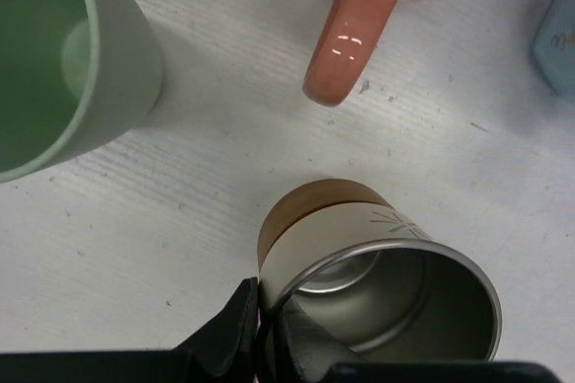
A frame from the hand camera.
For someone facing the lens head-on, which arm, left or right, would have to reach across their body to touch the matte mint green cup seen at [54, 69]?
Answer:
left
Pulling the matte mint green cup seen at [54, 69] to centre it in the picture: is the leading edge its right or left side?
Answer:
right
